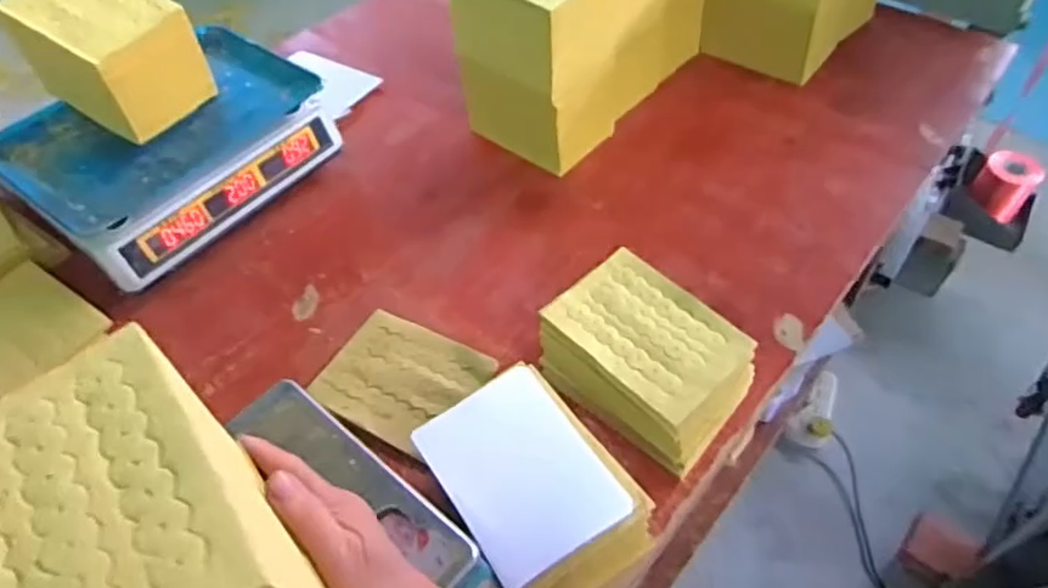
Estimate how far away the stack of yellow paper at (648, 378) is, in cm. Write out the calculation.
Edge pixels: (559, 294), (730, 418)
Physical span: about 20.0 cm
Apparent span = sqrt((730 - 559)^2 + (418 - 294)^2) = 211 px
Focal length: about 680 px
Depth = focal length * physical span / apparent span = 680 * 20.0 / 211 = 64.5 cm
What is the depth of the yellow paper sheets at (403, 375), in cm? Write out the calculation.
Edge pixels: (307, 389), (498, 363)
Physical span: about 19.3 cm
Apparent span = sqrt((498 - 307)^2 + (389 - 363)^2) = 193 px
Depth = focal length * physical span / apparent span = 680 * 19.3 / 193 = 68.0 cm
